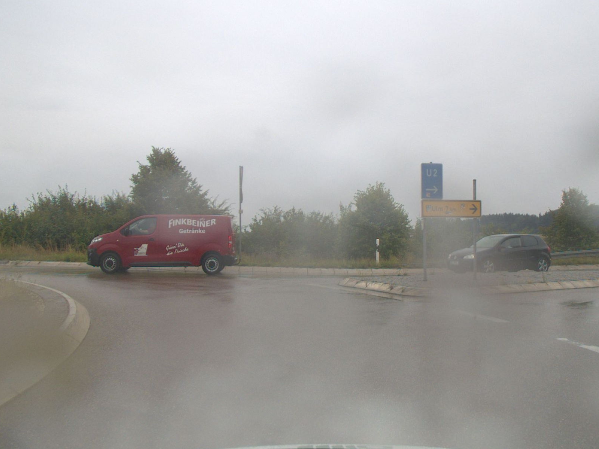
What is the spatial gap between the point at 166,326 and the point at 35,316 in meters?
1.99

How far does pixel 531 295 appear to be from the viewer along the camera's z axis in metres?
14.9

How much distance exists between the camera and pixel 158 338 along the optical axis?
26.8ft

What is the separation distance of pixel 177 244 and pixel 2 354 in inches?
536

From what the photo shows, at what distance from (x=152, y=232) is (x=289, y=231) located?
17.5 meters

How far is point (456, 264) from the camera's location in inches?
880

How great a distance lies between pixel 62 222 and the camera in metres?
31.9

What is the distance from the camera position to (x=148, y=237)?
19818 millimetres

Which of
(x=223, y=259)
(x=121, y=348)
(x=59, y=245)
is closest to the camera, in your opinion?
(x=121, y=348)

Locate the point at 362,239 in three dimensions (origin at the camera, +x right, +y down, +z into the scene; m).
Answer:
(3.25, 0.74, 31.04)

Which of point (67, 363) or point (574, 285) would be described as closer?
point (67, 363)

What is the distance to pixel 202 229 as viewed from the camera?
1991cm

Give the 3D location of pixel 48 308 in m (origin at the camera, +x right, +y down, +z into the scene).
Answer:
(-4.03, 1.29, 9.81)

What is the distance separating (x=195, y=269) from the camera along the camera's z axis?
2252cm

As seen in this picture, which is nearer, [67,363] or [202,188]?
[67,363]

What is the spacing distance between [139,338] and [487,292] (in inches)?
347

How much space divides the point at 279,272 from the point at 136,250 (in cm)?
530

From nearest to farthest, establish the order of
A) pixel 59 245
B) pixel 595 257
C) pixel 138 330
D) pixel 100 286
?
1. pixel 138 330
2. pixel 100 286
3. pixel 595 257
4. pixel 59 245

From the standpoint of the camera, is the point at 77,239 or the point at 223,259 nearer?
the point at 223,259

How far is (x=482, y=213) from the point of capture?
1613 centimetres

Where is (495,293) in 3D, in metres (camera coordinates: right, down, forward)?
(4.65, 1.55, 14.24)

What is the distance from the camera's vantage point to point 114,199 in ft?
118

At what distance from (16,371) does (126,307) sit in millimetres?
5522
